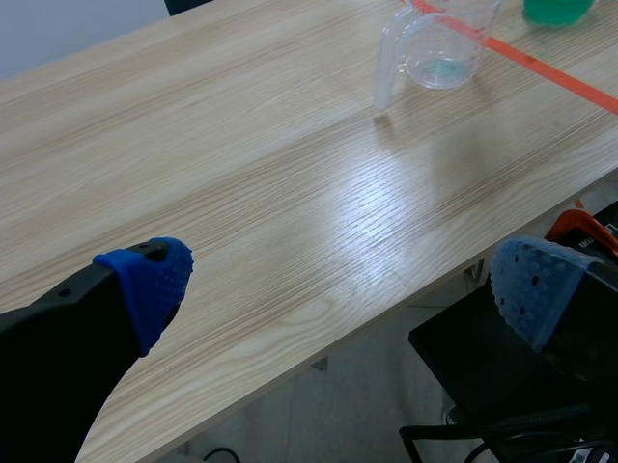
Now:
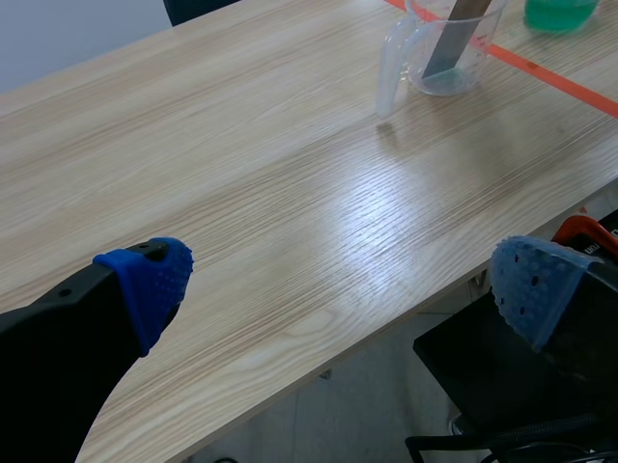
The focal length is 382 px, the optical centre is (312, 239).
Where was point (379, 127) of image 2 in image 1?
[376, 119]
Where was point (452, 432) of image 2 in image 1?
[446, 422]
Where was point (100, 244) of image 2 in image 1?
[99, 233]
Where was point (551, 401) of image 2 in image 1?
[543, 392]
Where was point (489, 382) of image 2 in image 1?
[482, 373]
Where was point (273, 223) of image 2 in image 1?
[271, 213]
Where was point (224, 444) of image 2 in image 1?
[220, 433]
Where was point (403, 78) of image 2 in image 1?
[400, 71]
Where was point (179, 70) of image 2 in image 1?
[177, 60]
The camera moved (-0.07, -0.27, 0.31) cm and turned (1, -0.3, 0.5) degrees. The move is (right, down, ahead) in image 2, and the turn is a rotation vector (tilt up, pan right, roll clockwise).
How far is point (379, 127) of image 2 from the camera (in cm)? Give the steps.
In image 1: (376, 119)
Lens distortion: small
Without the rotation = (376, 119) rotated by (-1, 0.3, -0.5) degrees = (377, 126)
Disparity in x = 377 - 379 = -2 px, too small to triangulate
Depth ≈ 39.3 cm
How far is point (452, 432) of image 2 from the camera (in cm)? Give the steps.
In image 1: (446, 422)
Lens distortion: small
Without the rotation = (446, 422) rotated by (-1, 0.3, -0.5) degrees = (451, 429)
Disparity in y = 429 - 432 = -3 px, too small to triangulate
Depth ≈ 88.1 cm
